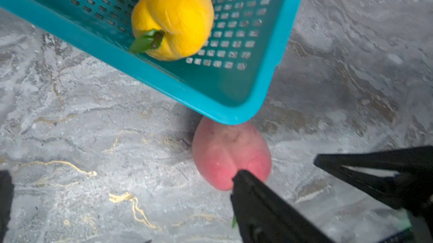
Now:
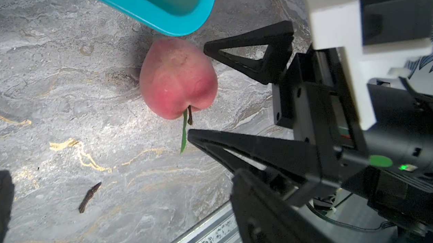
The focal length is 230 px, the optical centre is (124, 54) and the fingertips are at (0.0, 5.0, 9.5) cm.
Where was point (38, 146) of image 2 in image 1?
[100, 196]
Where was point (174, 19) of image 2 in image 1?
[227, 110]
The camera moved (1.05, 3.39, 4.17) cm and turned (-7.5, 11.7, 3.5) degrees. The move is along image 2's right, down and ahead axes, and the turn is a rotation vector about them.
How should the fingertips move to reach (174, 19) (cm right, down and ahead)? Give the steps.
Match in image 1: (227, 110)
Lens distortion: small, but non-square pixels can throw off triangulation
Depth ≈ 15.3 cm
Right of the camera = (x − centre x) × depth ÷ focal length = (174 − 124) × 15.3 ÷ 230 = 3.3 cm
Down from the camera = (y − centre y) × depth ÷ focal length = (19 − 54) × 15.3 ÷ 230 = -2.3 cm
From the fingertips = (right, down, depth) − fingertips = (3.3, -2.3, 15.3) − (0.0, 5.0, 9.5) = (3.3, -7.3, 5.8) cm
Between the fingers? no
